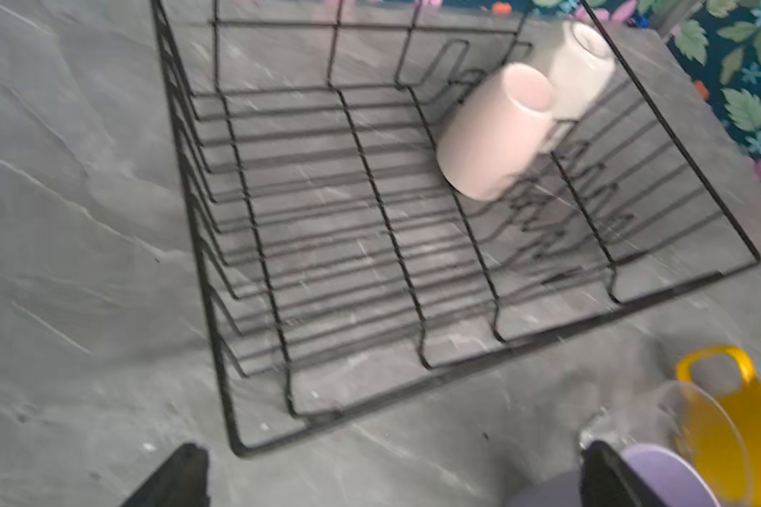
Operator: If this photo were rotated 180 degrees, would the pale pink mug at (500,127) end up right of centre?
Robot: No
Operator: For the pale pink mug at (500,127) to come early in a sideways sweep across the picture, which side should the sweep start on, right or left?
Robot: Right
